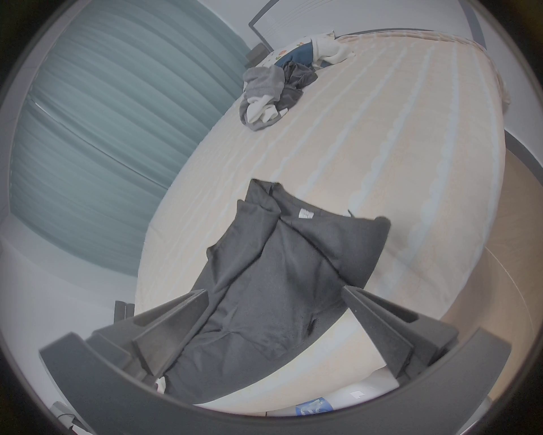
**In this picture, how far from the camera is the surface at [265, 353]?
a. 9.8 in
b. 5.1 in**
b

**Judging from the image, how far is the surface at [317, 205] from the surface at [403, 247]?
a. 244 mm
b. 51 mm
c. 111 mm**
c

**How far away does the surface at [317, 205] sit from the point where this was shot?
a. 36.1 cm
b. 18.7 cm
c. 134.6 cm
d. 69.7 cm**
b

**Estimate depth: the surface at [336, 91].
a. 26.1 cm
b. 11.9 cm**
a

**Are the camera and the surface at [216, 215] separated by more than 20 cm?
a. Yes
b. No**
a

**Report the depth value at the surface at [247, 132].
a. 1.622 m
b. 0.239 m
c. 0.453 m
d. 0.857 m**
c

